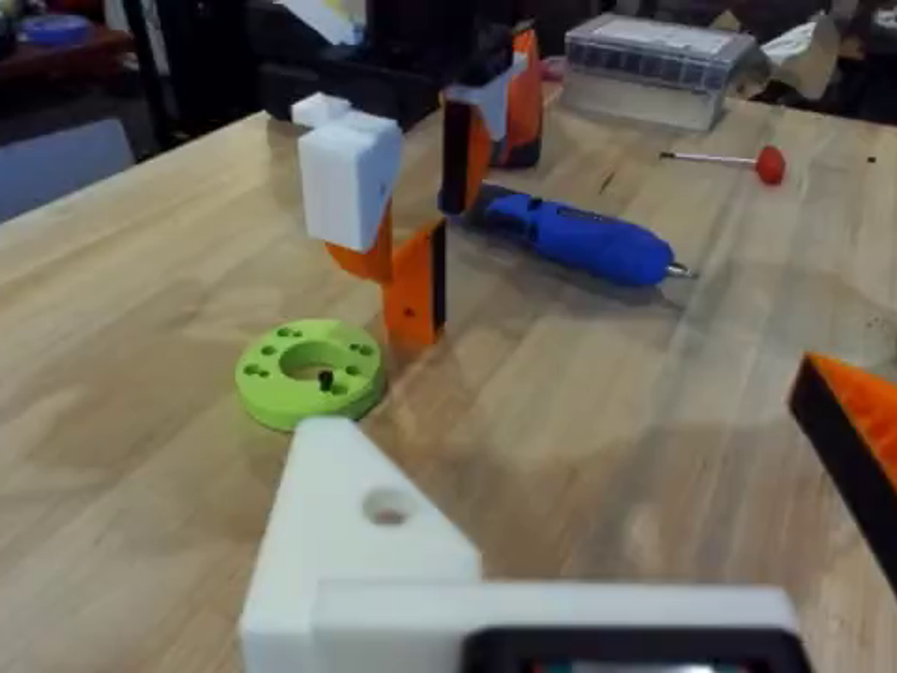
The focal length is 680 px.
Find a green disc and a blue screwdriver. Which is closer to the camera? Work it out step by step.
Green disc: at (301, 384), depth ~ 39.8 cm
Blue screwdriver: at (604, 245), depth ~ 50.8 cm
Compare the depths: 39.8 < 50.8
Closer: green disc
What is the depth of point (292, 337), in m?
0.43
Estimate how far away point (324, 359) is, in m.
0.43
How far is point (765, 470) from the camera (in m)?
0.38
